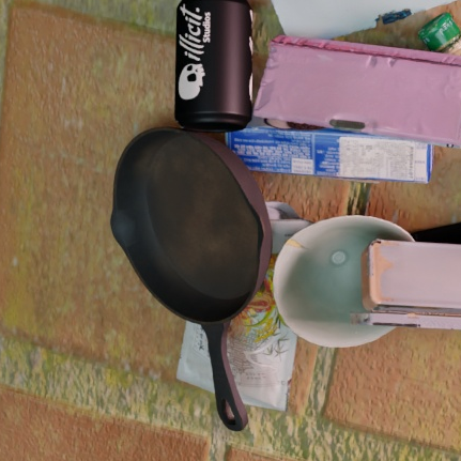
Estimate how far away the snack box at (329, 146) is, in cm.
107.7
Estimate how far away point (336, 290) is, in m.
1.071
